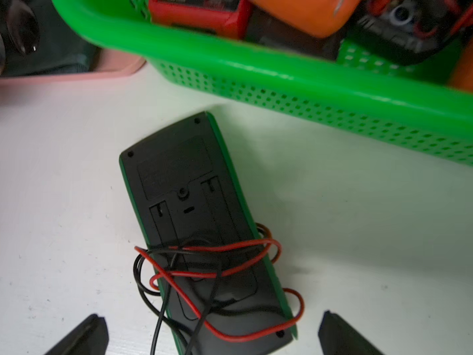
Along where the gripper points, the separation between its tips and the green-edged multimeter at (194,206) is 8.4 cm.
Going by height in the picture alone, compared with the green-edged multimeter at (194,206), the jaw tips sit lower.
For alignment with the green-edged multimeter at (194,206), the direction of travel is left.
